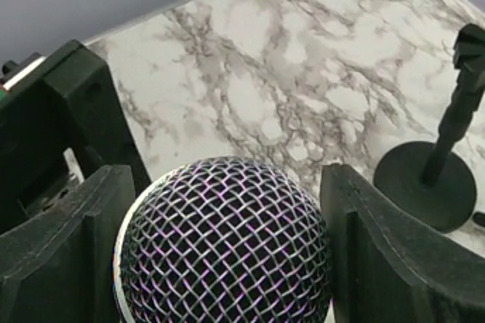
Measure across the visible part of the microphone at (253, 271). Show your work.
Real size ≈ 4.6 cm
Opposite edges: (114, 282), (330, 266)
Size in pixels = √((330 − 114)² + (282 − 266)²) = 217 px
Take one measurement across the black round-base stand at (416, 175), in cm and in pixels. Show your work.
Real size ≈ 10.7 cm
Opposite edges: (383, 157), (474, 208)
Size in pixels = √((474 − 383)² + (208 − 157)²) = 104 px
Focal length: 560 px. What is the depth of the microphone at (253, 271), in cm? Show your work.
Distance = focal length × real size / size in pixels = 560 × 4.6 / 217 = 11.9 cm
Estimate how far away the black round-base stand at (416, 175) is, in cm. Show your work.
Distance = focal length × real size / size in pixels = 560 × 10.7 / 104 = 57.6 cm
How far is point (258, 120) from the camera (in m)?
0.667
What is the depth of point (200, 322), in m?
0.107
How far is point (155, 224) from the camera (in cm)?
11.6
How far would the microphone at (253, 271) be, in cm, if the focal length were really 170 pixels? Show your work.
Distance = focal length × real size / size in pixels = 170 × 4.6 / 217 = 3.6 cm
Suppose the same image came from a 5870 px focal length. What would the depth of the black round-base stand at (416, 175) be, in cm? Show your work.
Distance = focal length × real size / size in pixels = 5870 × 10.7 / 104 = 603.9 cm
